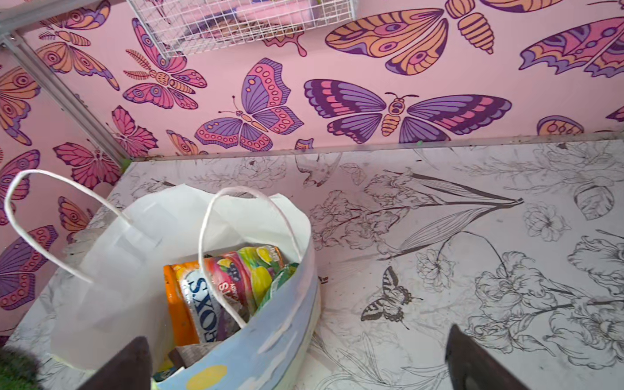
How far is the point at (479, 371) from me, looking through this camera? Tell me briefly.
Roughly 8.2 centimeters from the viewpoint.
How far is the point at (606, 308) from me, looking through this camera? Tell me briefly.
Roughly 39.6 centimeters from the viewpoint.
How far is the point at (6, 249) from me, looking through this camera? Tell me briefly.
Roughly 64.1 centimeters from the viewpoint.
How far is the point at (115, 307) from me, looking through this camera? Tell me briefly.
Roughly 30.4 centimeters from the viewpoint.
How far is the point at (212, 329) from me, looking through this camera? Tell me briefly.
Roughly 34.7 centimeters from the viewpoint.
How far is the point at (190, 117) from me, looking through this camera? Tell me briefly.
Roughly 73.2 centimeters from the viewpoint.
Need depth of the point at (435, 260) from the camera. Tell me briefly.
Around 48.0 centimeters.
Compute the norm of the vector from the point at (190, 117) to the point at (6, 249). Tell me briefly.
approx 49.1 centimeters
